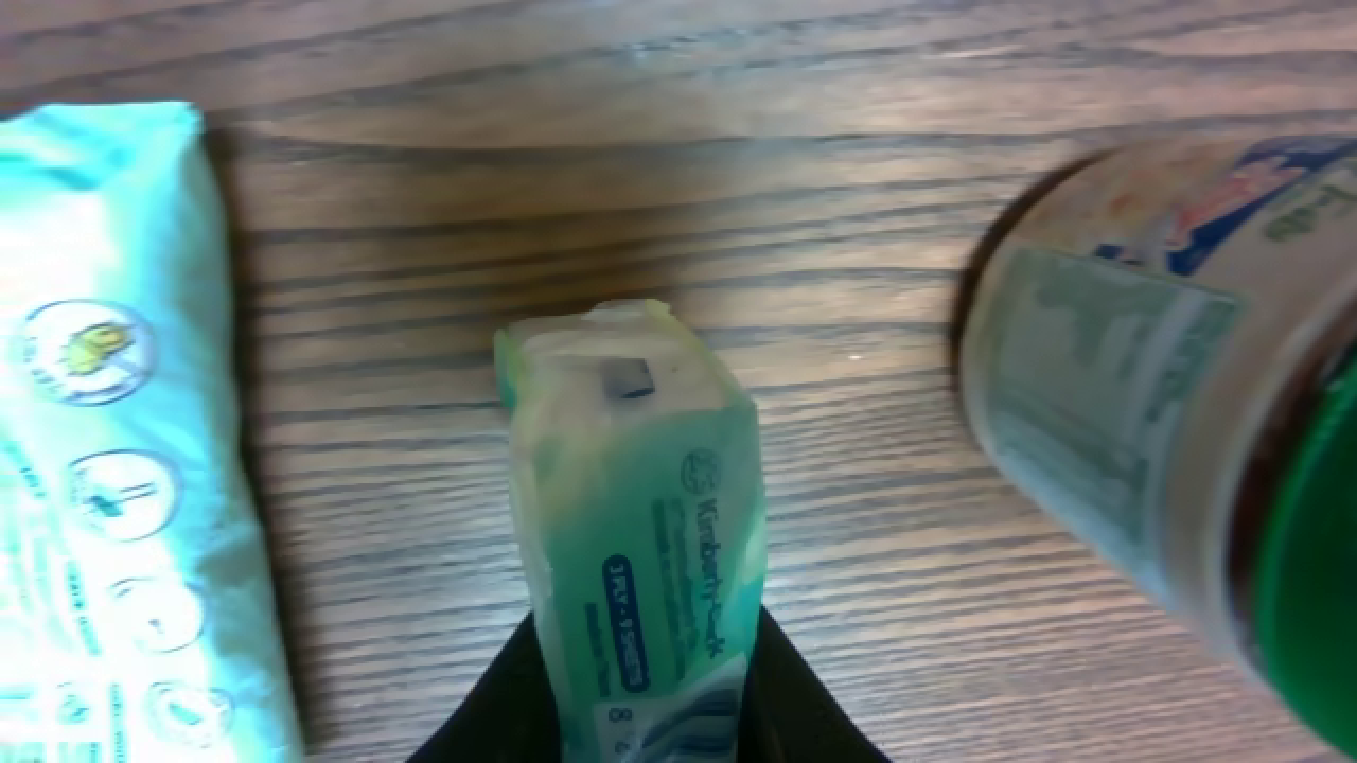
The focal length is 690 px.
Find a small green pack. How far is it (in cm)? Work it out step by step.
Location: (632, 499)
Endpoints: (520, 547), (765, 522)
Span in pixels = √((765 - 520)² + (547 - 522)²) = 246 px
True span ≈ 2.5 cm
Depth = focal length · true span / span in pixels = 690 · 2.5 / 246 = 7.0 cm
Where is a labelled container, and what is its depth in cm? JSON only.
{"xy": [1124, 403], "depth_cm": 8.1}
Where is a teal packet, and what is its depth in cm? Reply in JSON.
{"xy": [107, 427], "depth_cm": 8.4}
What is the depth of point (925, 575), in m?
0.139
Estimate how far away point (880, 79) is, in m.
0.108
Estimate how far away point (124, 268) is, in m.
0.081
